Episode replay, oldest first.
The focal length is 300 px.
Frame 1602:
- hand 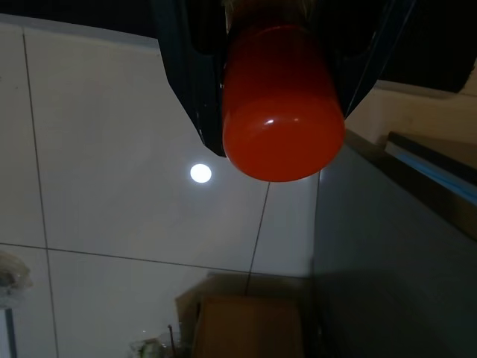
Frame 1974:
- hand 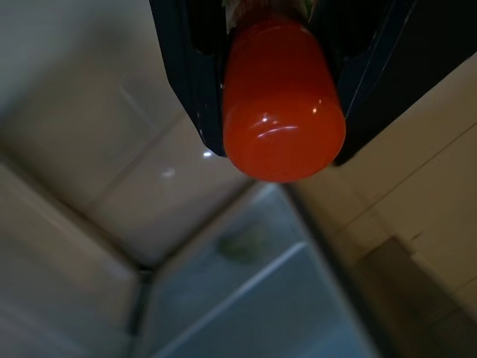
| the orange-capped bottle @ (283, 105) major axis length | 38 millimeters |
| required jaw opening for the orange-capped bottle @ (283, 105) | 25 millimeters |
